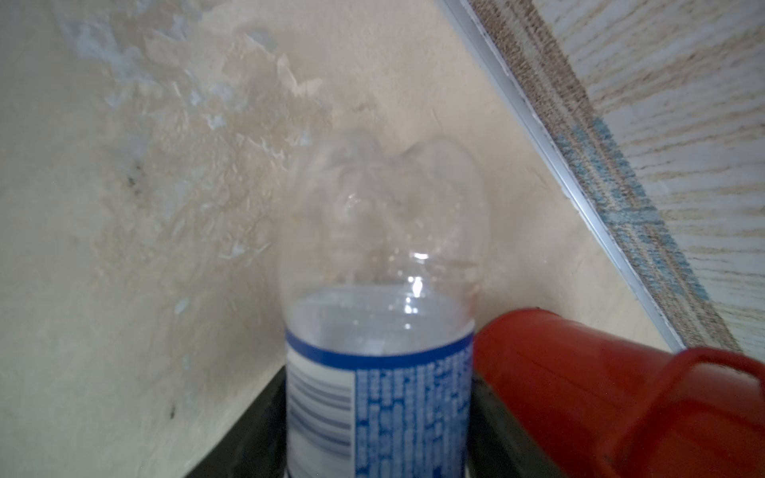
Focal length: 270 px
What lateral offset do the fingertips have to make up to be aligned with the red cup at (580, 393)? Use a full sentence. The off-center distance of the red cup at (580, 393) from the gripper centerline is 0.063 m to the right.
